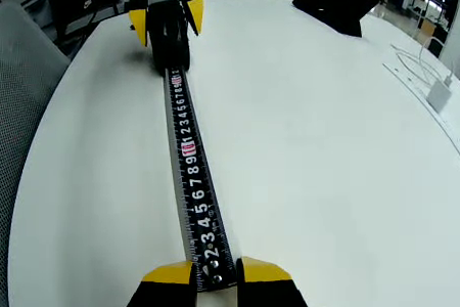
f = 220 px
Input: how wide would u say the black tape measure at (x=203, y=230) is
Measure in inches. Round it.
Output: 1
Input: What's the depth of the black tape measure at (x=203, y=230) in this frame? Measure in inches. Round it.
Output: 5
